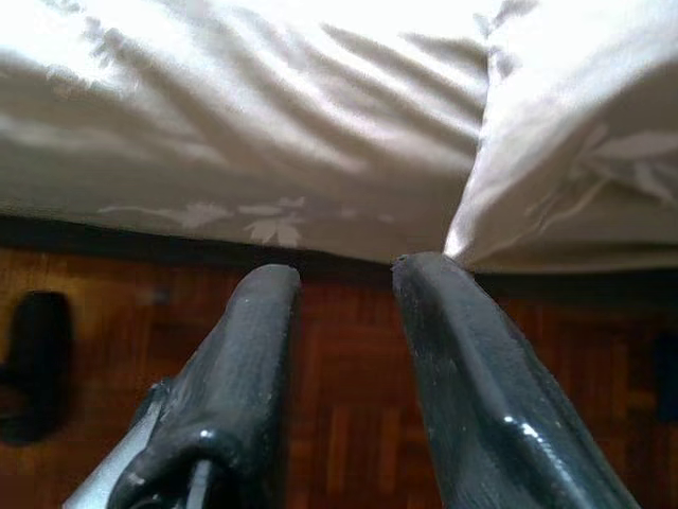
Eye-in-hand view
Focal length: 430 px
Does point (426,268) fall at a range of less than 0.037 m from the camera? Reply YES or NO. NO.
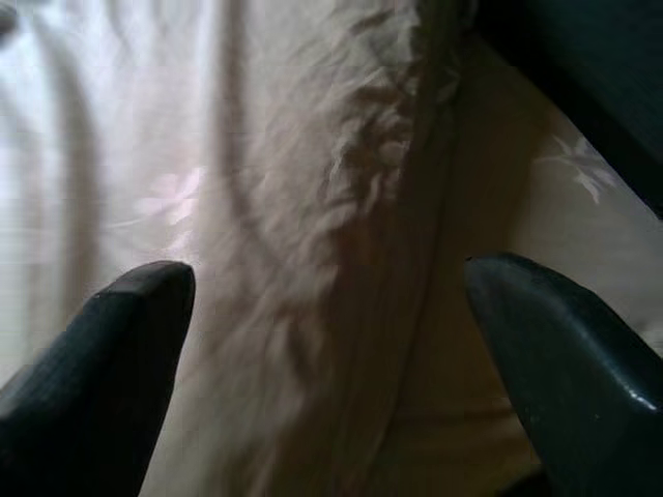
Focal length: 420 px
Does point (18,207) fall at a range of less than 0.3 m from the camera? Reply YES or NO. YES.
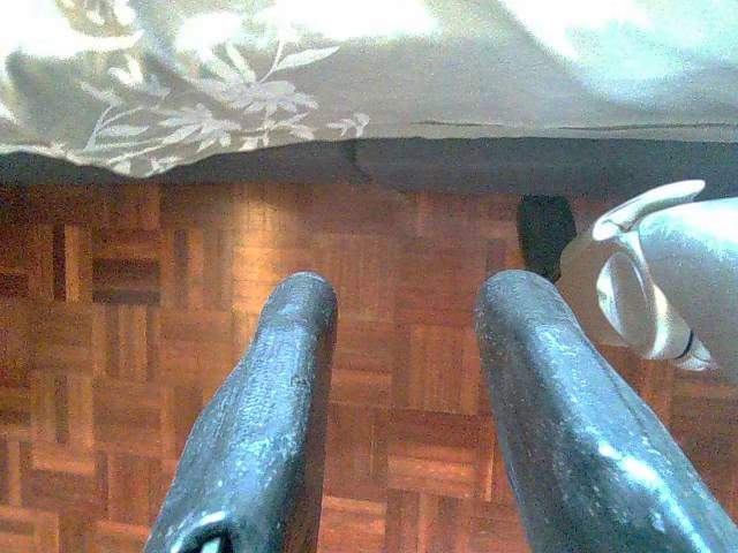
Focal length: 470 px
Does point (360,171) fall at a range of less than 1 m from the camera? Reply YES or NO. YES.
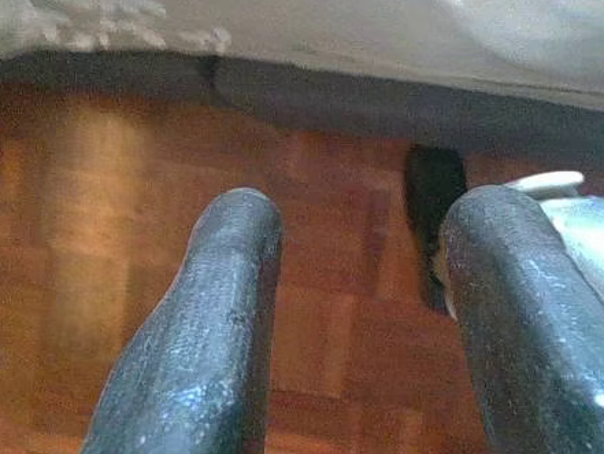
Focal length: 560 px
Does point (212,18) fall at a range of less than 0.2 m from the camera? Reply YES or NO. NO.
